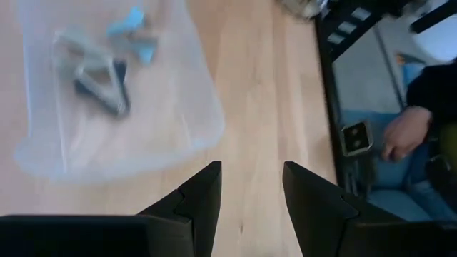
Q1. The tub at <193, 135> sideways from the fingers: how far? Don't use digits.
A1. Left fifty-five millimetres.

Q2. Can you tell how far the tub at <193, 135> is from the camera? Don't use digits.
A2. Two hundred seventy-five millimetres.

